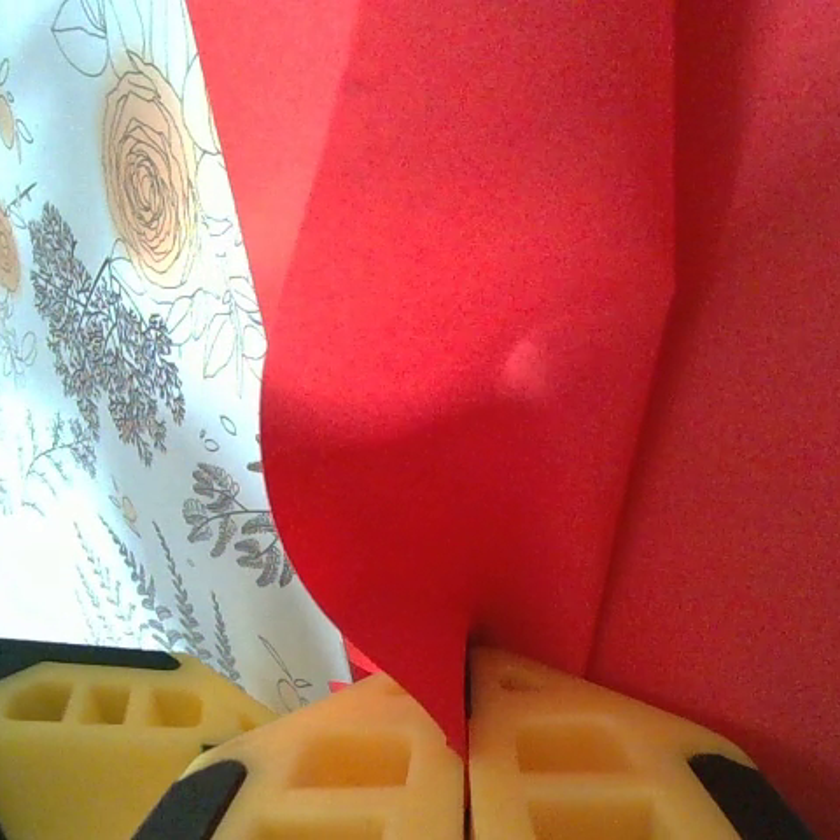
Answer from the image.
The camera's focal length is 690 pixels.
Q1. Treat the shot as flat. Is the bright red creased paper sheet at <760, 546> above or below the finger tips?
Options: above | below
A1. above

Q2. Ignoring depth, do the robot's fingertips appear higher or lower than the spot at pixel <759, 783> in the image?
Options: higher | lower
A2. higher

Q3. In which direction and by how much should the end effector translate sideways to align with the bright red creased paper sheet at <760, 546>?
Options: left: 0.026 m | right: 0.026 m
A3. right: 0.026 m

